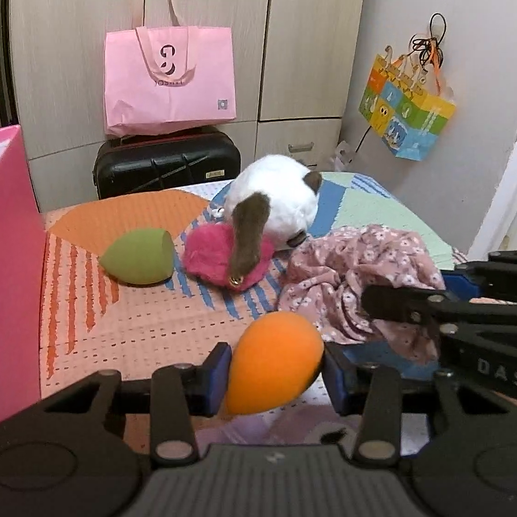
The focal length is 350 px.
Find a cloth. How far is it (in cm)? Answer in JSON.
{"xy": [357, 271], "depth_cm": 18.9}
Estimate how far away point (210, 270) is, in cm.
23.2
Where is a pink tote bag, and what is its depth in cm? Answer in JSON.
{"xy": [170, 81], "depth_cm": 69.5}
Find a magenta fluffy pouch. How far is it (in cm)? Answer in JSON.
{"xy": [218, 257], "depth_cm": 22.8}
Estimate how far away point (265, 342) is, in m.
0.138
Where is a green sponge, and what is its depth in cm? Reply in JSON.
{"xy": [140, 257], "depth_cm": 22.5}
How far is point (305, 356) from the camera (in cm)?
13.6
